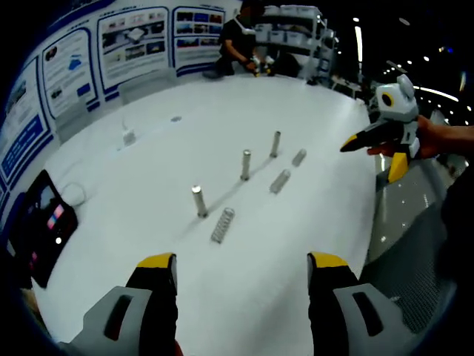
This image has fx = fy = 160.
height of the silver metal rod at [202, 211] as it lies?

approx. 57 mm

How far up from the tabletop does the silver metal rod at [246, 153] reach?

approx. 56 mm

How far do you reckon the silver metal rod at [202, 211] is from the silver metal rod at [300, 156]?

approx. 228 mm

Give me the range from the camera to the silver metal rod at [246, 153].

approx. 236 mm

